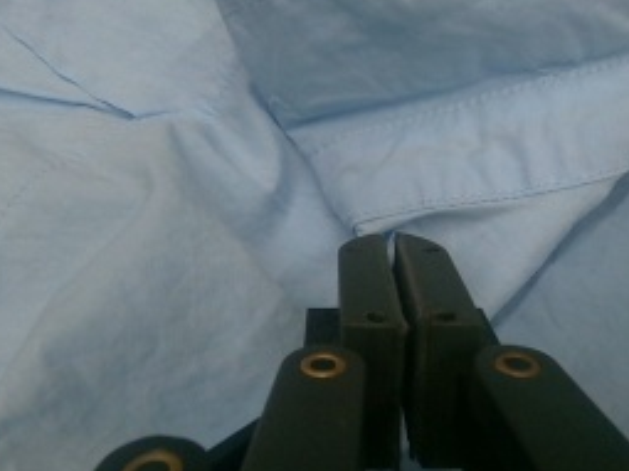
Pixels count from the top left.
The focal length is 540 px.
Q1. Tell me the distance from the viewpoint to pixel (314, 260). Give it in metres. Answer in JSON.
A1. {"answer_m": 0.112}

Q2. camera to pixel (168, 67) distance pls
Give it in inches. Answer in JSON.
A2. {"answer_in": 6.1}

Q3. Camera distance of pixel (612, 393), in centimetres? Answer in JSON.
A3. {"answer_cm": 9.1}

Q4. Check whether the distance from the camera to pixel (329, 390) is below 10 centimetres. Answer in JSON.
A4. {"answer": true}

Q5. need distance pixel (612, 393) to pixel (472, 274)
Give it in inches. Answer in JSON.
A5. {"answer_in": 1.2}

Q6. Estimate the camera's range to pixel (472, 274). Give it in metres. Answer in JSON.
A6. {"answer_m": 0.099}

